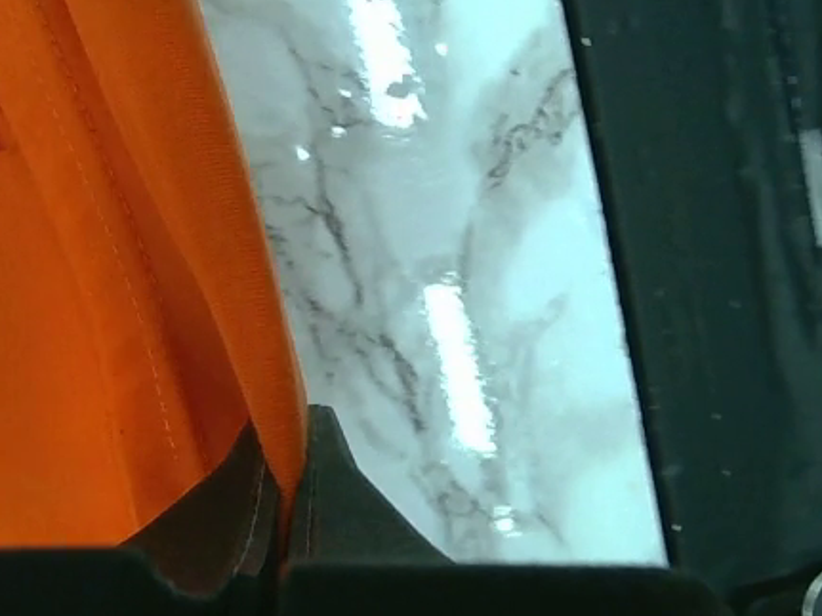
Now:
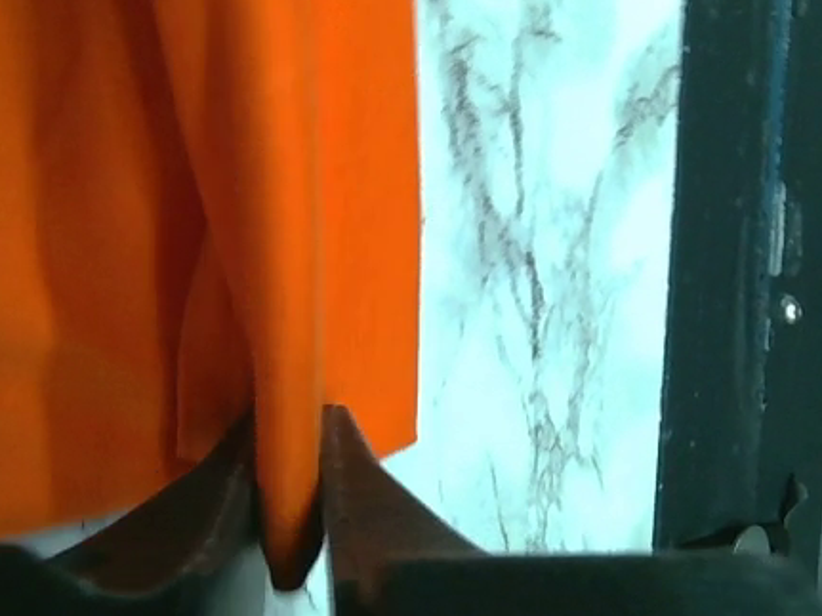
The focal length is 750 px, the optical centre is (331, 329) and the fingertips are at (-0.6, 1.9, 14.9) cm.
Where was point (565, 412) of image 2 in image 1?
[479, 476]
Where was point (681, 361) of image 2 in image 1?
[677, 384]
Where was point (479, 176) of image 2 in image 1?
[299, 285]
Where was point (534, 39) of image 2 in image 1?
[336, 135]
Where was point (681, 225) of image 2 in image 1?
[630, 236]
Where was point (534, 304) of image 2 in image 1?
[404, 381]
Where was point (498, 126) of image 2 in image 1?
[311, 233]
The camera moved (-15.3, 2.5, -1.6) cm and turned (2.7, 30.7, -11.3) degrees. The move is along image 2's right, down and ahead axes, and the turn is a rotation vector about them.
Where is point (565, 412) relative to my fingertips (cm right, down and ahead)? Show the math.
Match in image 1: (479, 476)
Lens distortion: small
Without the rotation = (479, 476) rotated by (-2.7, -30.7, 11.3) degrees = (28, 508)
Shift in x = 28 - 565 = -537 px
Pixels from centre = 28 - 331 = -303 px
Depth = (focal length · move right - pixels from centre · move ahead) / shift = (750 · (-15.3) - (-303) · (-1.6)) / (-537) = (-11475 - 484.8) / (-537) = -11959.8 / (-537) = 22.3 cm
Right of the camera = (x - centre x) · depth / focal length = (565 - 331) · 22.3 / 750 = 7.0 cm
Down from the camera = (y - centre y) · depth / focal length = (412 - 329) · 22.3 / 750 = 2.5 cm
Offset = (right, down, depth) - fingertips = (7.0, 2.5, 22.3) - (-0.6, 1.9, 14.9) = (7.6, 0.6, 7.4) cm
Between the fingers? no
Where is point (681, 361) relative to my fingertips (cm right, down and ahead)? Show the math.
Match in image 1: (677, 384)
Lens distortion: small
Without the rotation = (677, 384) rotated by (-2.7, -30.7, 11.3) degrees = (237, 437)
Shift in x = 237 - 681 = -444 px
Pixels from centre = 237 - 331 = -94 px
Depth = (focal length · move right - pixels from centre · move ahead) / shift = (750 · (-15.3) - (-94) · (-1.6)) / (-444) = (-11475 - 150.4) / (-444) = -11625.4 / (-444) = 26.2 cm
Right of the camera = (x - centre x) · depth / focal length = (681 - 331) · 26.2 / 750 = 12.2 cm
Down from the camera = (y - centre y) · depth / focal length = (361 - 329) · 26.2 / 750 = 1.1 cm
Offset = (right, down, depth) - fingertips = (12.2, 1.1, 26.2) - (-0.6, 1.9, 14.9) = (12.8, -0.8, 11.3) cm
Between the fingers? no
